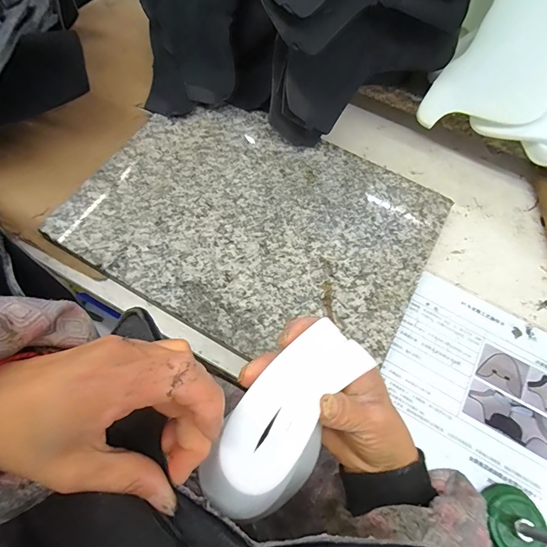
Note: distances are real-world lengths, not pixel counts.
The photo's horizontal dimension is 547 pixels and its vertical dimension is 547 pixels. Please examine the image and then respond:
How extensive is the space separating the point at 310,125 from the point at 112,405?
390 millimetres

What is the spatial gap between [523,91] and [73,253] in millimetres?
540

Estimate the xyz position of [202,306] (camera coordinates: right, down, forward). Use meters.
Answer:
(-0.074, 0.034, 0.375)

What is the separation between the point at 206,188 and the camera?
0.43 metres

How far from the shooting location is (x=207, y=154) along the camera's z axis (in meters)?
0.46

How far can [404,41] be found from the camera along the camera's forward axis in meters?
0.40

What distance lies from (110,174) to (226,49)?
0.711ft

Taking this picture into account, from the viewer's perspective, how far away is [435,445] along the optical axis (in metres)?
0.35

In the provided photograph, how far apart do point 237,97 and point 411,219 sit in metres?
0.28

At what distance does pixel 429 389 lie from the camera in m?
0.38

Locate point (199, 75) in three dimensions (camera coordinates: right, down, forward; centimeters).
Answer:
(-9.9, -26.3, 47.7)

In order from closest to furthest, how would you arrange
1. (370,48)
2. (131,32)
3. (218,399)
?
(218,399) → (370,48) → (131,32)

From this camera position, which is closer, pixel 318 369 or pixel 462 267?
pixel 318 369

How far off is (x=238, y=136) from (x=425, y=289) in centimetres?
30.5

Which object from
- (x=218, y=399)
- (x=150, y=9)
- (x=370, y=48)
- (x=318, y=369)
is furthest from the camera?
(x=150, y=9)

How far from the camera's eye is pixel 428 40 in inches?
16.01

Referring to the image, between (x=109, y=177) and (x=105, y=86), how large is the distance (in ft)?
0.60

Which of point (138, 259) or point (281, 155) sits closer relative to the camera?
point (138, 259)

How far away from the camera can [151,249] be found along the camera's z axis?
397 mm

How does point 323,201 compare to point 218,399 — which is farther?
point 323,201

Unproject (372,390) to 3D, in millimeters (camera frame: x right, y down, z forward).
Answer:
(66, 79, 241)

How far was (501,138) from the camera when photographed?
44.3 cm

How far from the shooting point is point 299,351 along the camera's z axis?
0.713 feet
